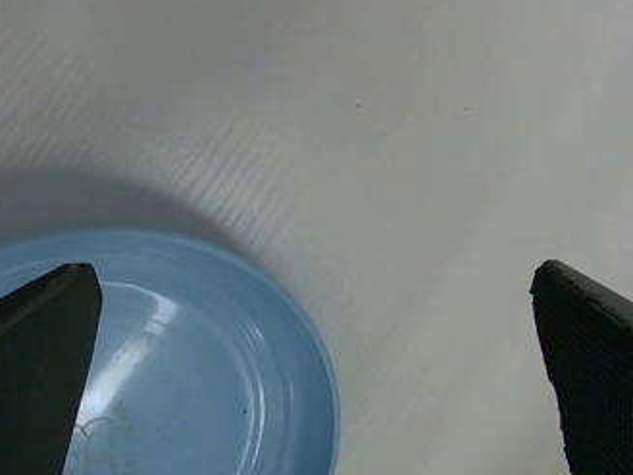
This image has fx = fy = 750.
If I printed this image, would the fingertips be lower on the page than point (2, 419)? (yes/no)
No.
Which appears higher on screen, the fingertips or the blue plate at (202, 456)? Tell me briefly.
In the photo, the fingertips appear higher than the blue plate at (202, 456).
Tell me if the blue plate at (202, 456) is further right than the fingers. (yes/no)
no
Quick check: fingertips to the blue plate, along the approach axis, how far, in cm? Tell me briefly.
Approx. 2.8 cm.
